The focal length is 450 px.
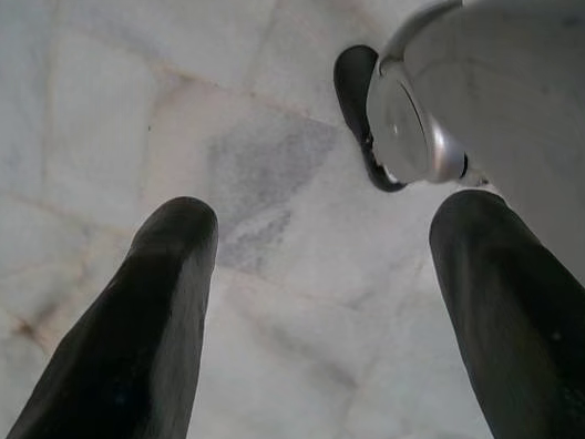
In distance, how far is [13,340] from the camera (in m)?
0.713

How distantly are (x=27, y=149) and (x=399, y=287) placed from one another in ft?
1.816

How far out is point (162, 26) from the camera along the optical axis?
546 mm

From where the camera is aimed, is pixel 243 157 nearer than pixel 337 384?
Yes

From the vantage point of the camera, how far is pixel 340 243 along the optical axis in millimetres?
620

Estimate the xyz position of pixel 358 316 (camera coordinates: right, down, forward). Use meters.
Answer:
(0.097, 0.142, 0.652)

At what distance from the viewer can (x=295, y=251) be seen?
62.9cm

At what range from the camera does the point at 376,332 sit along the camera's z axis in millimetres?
658

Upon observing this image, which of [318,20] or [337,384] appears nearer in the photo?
[318,20]

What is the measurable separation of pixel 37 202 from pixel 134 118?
0.196m

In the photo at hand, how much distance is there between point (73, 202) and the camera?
0.625m

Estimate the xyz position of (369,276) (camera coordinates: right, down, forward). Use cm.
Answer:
(11.0, 8.1, 63.2)

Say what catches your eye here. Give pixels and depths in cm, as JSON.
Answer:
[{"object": "pale marble floor", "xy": [69, 94], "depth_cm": 58.1}]

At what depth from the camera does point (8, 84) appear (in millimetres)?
584

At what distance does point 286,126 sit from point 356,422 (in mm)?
474

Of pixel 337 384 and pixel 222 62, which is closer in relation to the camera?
pixel 222 62

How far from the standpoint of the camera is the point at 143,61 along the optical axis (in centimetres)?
56.1

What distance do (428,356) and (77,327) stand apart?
2.187 ft
